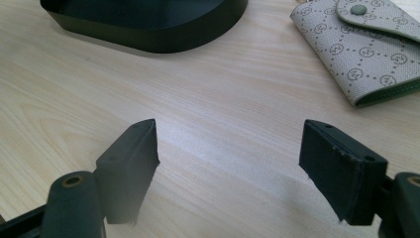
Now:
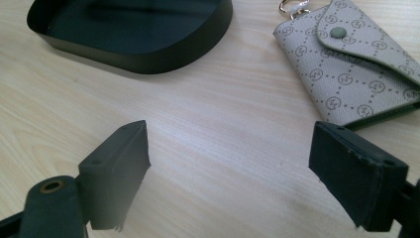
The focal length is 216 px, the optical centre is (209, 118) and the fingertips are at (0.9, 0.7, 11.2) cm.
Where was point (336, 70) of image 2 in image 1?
[357, 44]
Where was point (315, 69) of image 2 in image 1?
[335, 44]
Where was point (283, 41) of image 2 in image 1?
[301, 21]
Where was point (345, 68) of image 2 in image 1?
[366, 43]
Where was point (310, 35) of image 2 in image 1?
[329, 14]
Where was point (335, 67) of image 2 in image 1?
[356, 42]
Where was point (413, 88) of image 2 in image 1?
out of view
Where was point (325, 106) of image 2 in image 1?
[346, 78]
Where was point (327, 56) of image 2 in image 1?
[347, 31]
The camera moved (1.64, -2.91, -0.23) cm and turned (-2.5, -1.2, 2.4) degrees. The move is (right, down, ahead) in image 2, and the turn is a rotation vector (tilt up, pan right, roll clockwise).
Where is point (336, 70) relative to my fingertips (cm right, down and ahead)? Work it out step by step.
Same point in image 1: (357, 44)
Lens distortion: small
With the camera's turn undone = (357, 44) rotated by (2.5, 1.2, -2.4) degrees = (363, 26)
Shift in y = 26 − 70 = -44 px
Pixels from centre = 26 − 118 = -92 px
Depth = (focal length × move down − pixels from centre × move ahead) / shift = (216 × (-2.91) − (-92) × (-0.23)) / (-44) = (-628.56 − 21.16) / (-44) = -649.72 / (-44) = 14.8 cm
Right of the camera = (x − centre x) × depth / focal length = (336 − 209) × 14.8 / 216 = 8.7 cm
Down from the camera = (y − centre y) × depth / focal length = (70 − 118) × 14.8 / 216 = -3.3 cm
Offset = (right, down, depth) − fingertips = (8.7, -3.3, 14.8) − (0.9, 0.7, 11.2) = (7.8, -4.0, 3.6) cm
Between the fingers? no
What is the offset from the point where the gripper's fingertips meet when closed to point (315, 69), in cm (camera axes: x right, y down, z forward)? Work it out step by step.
Same point in image 1: (335, 44)
Lens distortion: small
With the camera's turn undone = (335, 44) rotated by (2.5, 1.2, -2.4) degrees = (340, 27)
Shift in y = 27 − 69 = -42 px
Pixels from centre = 27 − 118 = -91 px
Depth = (focal length × move down − pixels from centre × move ahead) / shift = (216 × (-2.91) − (-91) × (-0.23)) / (-42) = (-628.56 − 20.93) / (-42) = -649.49 / (-42) = 15.5 cm
Right of the camera = (x − centre x) × depth / focal length = (315 − 209) × 15.5 / 216 = 7.6 cm
Down from the camera = (y − centre y) × depth / focal length = (69 − 118) × 15.5 / 216 = -3.5 cm
Offset = (right, down, depth) − fingertips = (7.6, -3.5, 15.5) − (0.9, 0.7, 11.2) = (6.7, -4.2, 4.3) cm
Between the fingers? no
